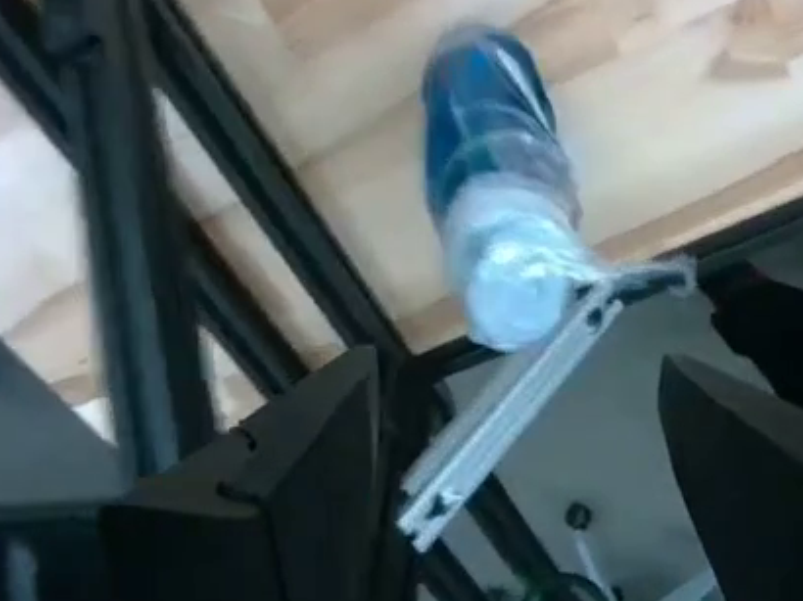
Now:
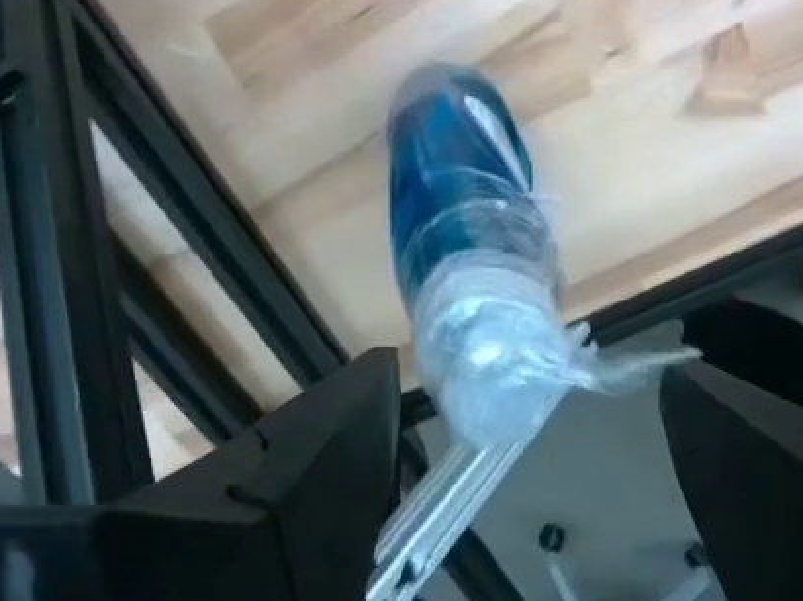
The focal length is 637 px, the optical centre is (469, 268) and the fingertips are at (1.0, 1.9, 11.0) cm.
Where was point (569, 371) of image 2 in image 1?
[586, 271]
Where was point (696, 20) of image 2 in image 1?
out of view
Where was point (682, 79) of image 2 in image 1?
[707, 43]
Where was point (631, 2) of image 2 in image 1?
out of view
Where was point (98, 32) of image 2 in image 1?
[162, 0]
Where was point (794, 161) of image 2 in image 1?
out of view
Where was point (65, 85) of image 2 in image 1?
[134, 48]
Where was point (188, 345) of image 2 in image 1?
[238, 295]
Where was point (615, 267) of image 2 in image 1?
[638, 227]
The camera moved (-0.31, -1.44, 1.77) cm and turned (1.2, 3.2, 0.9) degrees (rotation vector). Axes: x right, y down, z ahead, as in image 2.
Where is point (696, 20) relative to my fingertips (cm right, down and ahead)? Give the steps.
Match in image 1: out of view, so can't triangulate
Depth by eye ≈ 25.2 cm
Right of the camera = (x - centre x) · depth / focal length = (696 - 469) · 25.2 / 637 = 9.0 cm
Down from the camera = (y - centre y) · depth / focal length = (20 - 268) · 25.2 / 637 = -9.8 cm
Offset = (right, down, depth) - fingertips = (9.0, -9.8, 25.2) - (1.0, 1.9, 11.0) = (8.0, -11.7, 14.2) cm
Between the fingers? no
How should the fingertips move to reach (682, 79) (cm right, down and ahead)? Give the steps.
Match in image 1: (707, 43)
Lens distortion: small
Without the rotation = (707, 43) rotated by (-1.2, -3.2, -0.9) degrees = (662, 59)
Shift in x = 662 - 682 = -20 px
Pixels from centre = 662 - 469 = 193 px
Depth = (focal length · move right - pixels from centre · move ahead) / shift = (637 · (-0.31) - 193 · 1.77) / (-20) = (-197.47 - 341.61) / (-20) = -539.08 / (-20) = 27.0 cm
Right of the camera = (x - centre x) · depth / focal length = (682 - 469) · 27.0 / 637 = 9.0 cm
Down from the camera = (y - centre y) · depth / focal length = (79 - 268) · 27.0 / 637 = -8.0 cm
Offset = (right, down, depth) - fingertips = (9.0, -8.0, 27.0) - (1.0, 1.9, 11.0) = (8.0, -9.9, 16.0) cm
Between the fingers? no
